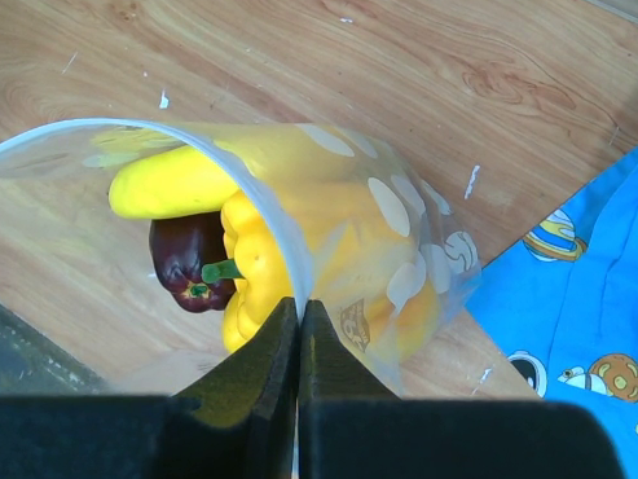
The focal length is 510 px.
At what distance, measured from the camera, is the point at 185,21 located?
0.411m

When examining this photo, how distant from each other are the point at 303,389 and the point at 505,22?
366 mm

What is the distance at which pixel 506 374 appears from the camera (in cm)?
36.6

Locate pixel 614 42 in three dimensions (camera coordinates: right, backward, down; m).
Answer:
(0.210, -0.354, -0.140)

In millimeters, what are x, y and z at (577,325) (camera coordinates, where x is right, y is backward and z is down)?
(183, -351, 61)

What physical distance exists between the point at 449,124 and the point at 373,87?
6.4 cm

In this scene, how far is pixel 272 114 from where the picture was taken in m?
0.397

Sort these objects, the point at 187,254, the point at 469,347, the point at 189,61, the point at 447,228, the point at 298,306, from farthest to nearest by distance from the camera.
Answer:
the point at 189,61 > the point at 469,347 > the point at 447,228 > the point at 187,254 > the point at 298,306

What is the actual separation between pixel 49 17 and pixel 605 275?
0.490 m

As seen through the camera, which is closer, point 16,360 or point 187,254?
point 187,254

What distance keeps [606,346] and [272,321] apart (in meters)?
0.309

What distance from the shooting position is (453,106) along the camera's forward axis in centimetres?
37.3

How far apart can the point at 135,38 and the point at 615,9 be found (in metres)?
0.367

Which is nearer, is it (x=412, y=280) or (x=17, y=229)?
(x=412, y=280)

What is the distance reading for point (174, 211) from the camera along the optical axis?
25.7cm

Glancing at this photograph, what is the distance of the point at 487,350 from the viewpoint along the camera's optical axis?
0.368 meters

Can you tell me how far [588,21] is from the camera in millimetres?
357

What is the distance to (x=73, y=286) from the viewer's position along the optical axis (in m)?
0.427

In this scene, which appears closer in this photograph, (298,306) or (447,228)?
(298,306)

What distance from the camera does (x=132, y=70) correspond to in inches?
16.47

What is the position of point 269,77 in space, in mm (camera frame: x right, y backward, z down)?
(-39, -398, -128)

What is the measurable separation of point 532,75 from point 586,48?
1.62 inches

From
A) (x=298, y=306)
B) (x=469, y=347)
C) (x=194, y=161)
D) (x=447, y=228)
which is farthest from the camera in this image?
(x=469, y=347)
